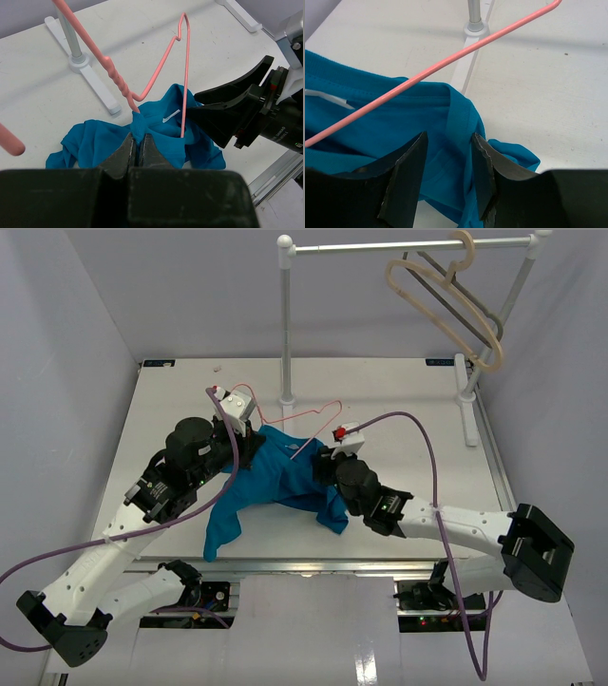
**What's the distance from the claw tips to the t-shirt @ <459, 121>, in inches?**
Approximately 0.6in.

